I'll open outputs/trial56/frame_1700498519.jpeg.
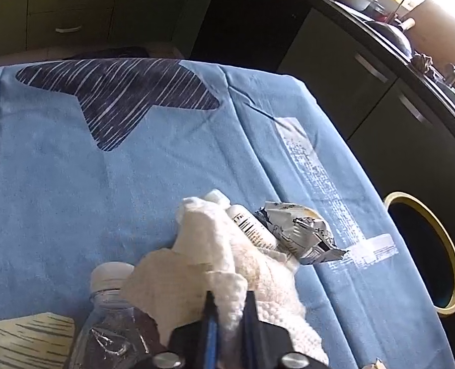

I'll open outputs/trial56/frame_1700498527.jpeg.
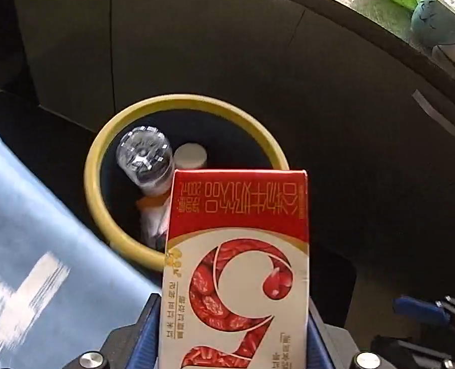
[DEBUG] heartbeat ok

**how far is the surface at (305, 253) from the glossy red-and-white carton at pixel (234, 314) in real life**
1.3 inches

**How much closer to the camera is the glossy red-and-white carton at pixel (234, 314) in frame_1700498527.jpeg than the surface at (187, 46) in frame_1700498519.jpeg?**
60.6 inches

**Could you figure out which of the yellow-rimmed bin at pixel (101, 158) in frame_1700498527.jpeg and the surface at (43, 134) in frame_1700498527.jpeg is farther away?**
the surface at (43, 134) in frame_1700498527.jpeg

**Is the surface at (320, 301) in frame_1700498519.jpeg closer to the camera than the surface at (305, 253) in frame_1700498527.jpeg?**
no

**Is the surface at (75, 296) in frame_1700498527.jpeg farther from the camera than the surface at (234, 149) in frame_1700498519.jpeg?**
no

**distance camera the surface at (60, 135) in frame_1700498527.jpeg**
41.1 inches

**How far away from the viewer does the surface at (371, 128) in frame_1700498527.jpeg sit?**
22.9 inches

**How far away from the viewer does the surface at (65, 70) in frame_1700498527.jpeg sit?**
33.0 inches

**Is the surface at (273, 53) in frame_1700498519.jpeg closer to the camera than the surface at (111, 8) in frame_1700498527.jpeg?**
no

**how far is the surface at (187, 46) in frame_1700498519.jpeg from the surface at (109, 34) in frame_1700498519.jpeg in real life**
18.2 inches

